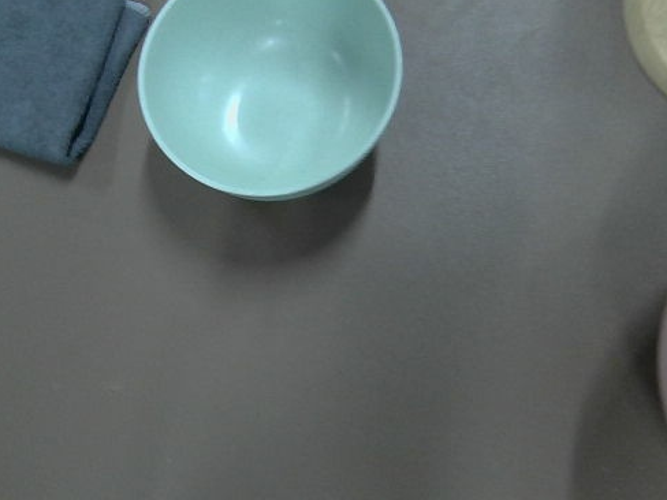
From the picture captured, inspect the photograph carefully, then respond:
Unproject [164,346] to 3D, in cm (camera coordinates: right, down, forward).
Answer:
(-9.4, 5.4, 34.7)

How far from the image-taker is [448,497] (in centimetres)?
31.9

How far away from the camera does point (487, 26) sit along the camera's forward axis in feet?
1.238

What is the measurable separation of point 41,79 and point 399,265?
0.243 meters

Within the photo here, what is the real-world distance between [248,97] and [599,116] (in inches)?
7.79

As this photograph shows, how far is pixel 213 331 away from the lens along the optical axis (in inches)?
13.65

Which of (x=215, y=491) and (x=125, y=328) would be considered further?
(x=125, y=328)

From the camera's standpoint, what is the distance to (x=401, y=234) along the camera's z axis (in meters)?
0.352

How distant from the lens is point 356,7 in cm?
34.3

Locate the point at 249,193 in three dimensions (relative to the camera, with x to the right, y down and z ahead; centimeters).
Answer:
(-4.1, -2.7, 30.5)

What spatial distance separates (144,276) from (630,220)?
0.879 feet

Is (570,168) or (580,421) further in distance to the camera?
(570,168)

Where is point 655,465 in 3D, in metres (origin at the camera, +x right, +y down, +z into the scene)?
(0.158, 0.106, 0.317)

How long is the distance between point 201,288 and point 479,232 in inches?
6.16

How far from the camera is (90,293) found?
0.357 metres

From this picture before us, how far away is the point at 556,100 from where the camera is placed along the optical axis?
0.364 m

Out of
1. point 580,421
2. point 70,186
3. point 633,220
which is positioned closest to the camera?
point 580,421

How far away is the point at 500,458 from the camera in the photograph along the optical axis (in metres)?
0.322

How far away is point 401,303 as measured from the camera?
0.343m

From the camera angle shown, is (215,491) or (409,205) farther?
(409,205)

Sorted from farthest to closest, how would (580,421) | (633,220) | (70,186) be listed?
(70,186), (633,220), (580,421)

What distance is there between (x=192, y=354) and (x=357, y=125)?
0.515 ft

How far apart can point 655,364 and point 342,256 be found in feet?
0.554
